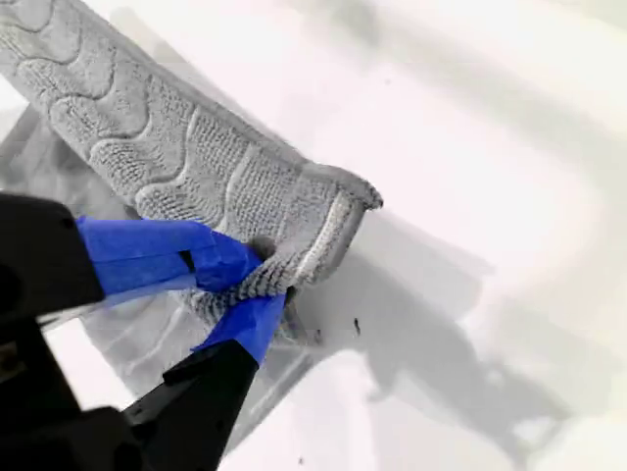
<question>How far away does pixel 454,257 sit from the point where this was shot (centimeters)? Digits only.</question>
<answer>18.6</answer>
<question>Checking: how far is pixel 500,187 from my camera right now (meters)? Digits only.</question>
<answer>0.175</answer>
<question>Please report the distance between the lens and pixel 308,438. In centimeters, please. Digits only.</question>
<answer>23.3</answer>
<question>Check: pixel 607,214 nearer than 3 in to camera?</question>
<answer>no</answer>
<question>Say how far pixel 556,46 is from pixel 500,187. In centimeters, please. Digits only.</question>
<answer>5.4</answer>
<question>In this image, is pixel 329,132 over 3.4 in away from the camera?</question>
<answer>yes</answer>
